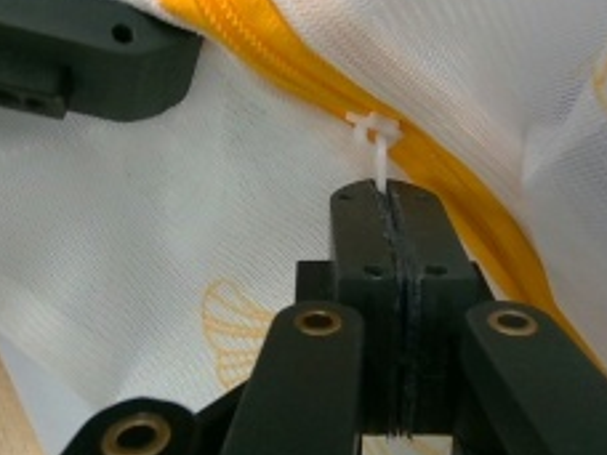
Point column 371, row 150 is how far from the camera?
11.9 cm, roughly.
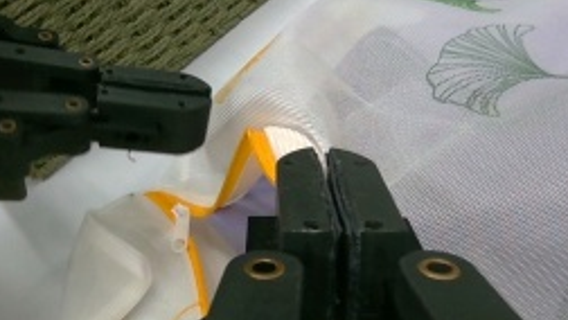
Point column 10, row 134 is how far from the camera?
14.8 cm, roughly.
